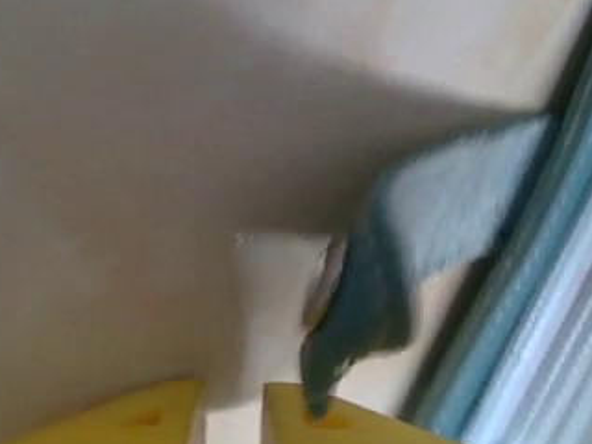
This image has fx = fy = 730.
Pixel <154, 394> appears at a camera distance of 0.086 m.
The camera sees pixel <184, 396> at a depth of 0.086 m.
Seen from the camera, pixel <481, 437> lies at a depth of 0.129 m.
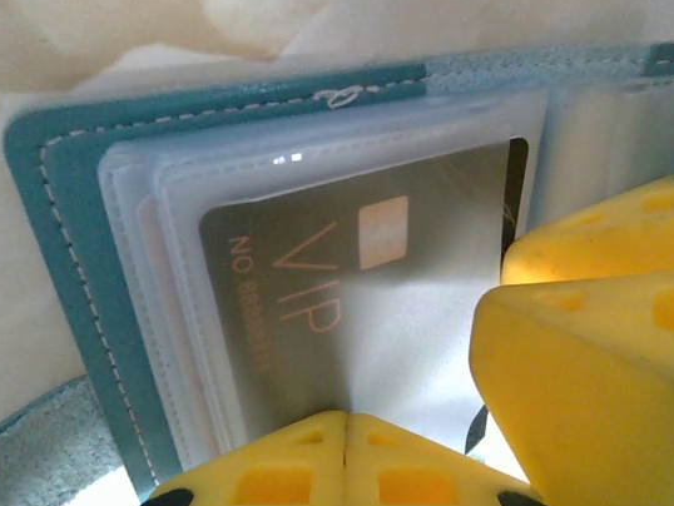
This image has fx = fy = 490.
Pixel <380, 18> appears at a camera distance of 0.072 m.
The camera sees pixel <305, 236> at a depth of 0.070 m.
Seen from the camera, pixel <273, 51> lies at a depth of 0.068 m.
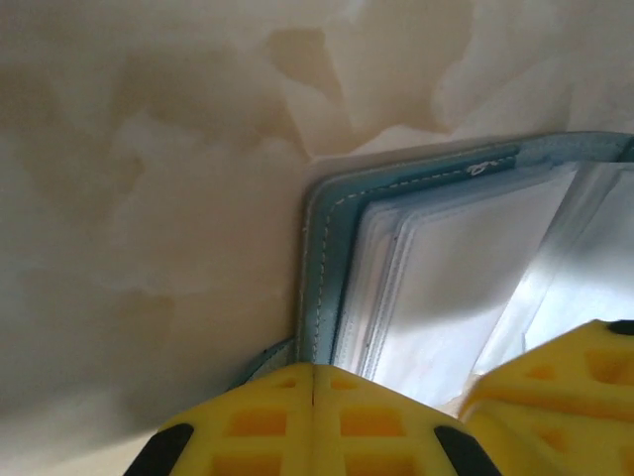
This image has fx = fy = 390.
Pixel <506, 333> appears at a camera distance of 0.145 m.
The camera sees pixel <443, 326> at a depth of 0.109 m.
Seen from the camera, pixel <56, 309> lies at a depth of 0.058 m.
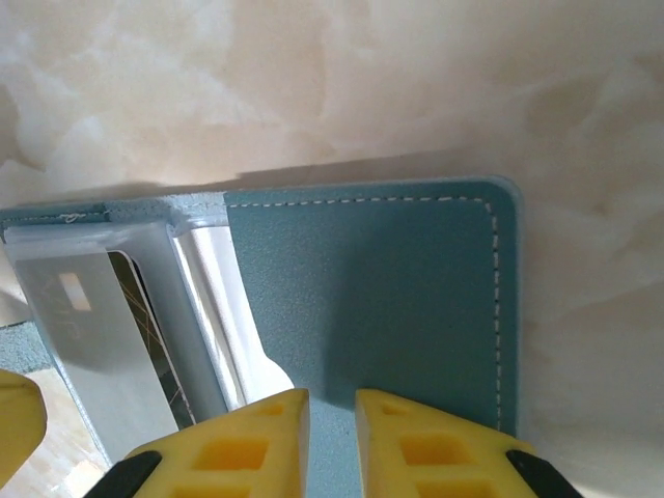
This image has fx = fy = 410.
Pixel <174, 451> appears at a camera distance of 0.064 m.
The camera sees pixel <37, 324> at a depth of 0.129 m.
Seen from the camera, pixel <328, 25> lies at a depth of 0.069 m.
